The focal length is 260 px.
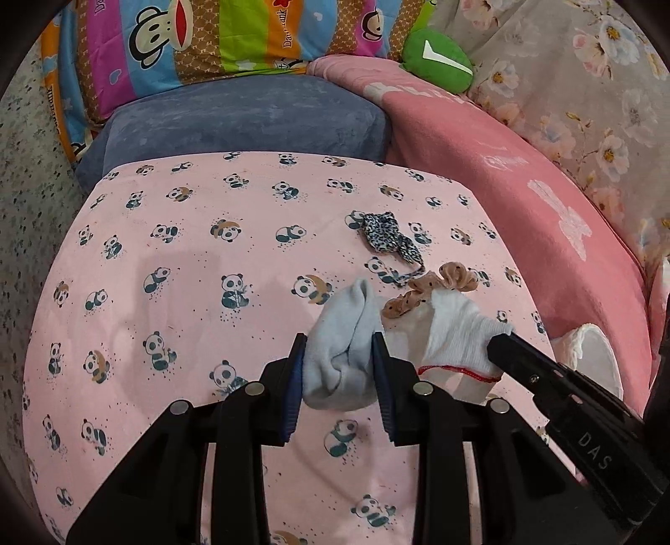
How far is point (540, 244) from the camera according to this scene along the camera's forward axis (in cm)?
39.0

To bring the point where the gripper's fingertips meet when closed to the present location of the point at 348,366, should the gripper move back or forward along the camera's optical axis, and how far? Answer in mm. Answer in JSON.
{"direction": "back", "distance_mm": 30}

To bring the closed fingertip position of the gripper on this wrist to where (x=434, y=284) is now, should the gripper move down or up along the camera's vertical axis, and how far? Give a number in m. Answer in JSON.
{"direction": "up", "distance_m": 0.028}

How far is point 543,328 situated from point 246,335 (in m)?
0.371

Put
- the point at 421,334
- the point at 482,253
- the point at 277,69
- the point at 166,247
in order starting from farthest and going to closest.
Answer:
the point at 277,69, the point at 482,253, the point at 166,247, the point at 421,334

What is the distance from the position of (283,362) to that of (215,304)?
14.1cm

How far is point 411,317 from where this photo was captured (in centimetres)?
15.8

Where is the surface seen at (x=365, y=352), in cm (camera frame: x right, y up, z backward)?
(1.0, -3.2, -10.3)

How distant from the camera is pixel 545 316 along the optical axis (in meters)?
0.412

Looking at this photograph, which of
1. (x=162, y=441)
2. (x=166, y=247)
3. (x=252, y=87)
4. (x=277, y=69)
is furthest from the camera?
(x=277, y=69)

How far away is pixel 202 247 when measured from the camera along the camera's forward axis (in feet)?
0.768

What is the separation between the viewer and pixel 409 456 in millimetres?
166

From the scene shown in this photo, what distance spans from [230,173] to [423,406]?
13.49 inches

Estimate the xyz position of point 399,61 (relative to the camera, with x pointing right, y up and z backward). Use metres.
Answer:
(0.260, 0.954, -0.840)

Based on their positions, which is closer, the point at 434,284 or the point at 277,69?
the point at 434,284

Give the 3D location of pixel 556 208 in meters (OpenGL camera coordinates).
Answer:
(0.500, 0.154, -0.429)

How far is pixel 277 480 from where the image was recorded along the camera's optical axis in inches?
5.46

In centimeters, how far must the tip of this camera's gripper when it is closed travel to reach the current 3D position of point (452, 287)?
8.8

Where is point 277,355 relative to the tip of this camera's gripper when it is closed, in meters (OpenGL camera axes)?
(-0.050, -0.029, -0.063)

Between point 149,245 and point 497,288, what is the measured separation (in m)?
0.420

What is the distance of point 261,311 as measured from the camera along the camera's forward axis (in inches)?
8.30

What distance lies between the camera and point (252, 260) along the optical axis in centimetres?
23.7

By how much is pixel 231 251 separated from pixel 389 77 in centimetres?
81.1

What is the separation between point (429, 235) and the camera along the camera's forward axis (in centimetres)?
31.5

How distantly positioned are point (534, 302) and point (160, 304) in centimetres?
61.6

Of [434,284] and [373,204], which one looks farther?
[373,204]

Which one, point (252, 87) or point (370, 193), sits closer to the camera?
point (370, 193)
